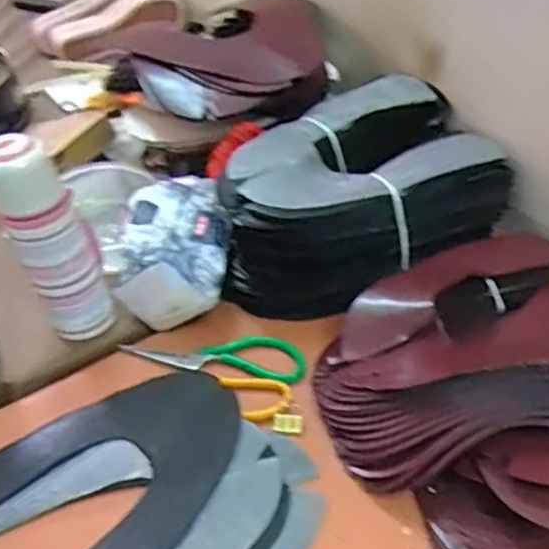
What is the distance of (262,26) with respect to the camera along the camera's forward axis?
0.833 meters

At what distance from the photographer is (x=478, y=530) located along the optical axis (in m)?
0.493

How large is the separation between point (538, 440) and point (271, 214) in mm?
325

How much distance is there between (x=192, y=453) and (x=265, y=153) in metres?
0.320

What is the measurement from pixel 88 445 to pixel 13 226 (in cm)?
20.9

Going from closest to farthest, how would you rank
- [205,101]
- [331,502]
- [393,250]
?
[331,502], [393,250], [205,101]

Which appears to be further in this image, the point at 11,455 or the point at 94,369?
the point at 94,369

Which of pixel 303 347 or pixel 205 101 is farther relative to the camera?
pixel 205 101

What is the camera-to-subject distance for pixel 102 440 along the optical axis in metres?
0.615

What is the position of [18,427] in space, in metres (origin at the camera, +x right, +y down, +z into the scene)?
(-0.250, 0.151, 0.666)

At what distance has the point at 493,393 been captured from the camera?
506 millimetres

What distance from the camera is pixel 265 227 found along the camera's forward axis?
66.7 centimetres

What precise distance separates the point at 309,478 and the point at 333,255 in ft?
0.760

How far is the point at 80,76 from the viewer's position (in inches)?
44.41

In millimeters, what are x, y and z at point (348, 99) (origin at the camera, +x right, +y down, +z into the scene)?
(86, -200, 777)

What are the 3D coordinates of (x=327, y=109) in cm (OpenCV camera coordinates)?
(6.3, -19.0, 78.3)

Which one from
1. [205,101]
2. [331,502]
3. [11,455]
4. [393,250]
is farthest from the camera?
[205,101]

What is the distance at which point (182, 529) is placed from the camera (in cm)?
54.0

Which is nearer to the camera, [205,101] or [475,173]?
[475,173]

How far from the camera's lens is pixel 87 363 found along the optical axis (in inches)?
28.04

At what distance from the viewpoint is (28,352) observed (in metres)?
0.729

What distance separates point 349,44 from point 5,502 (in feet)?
2.215

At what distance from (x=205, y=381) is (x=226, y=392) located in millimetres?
29
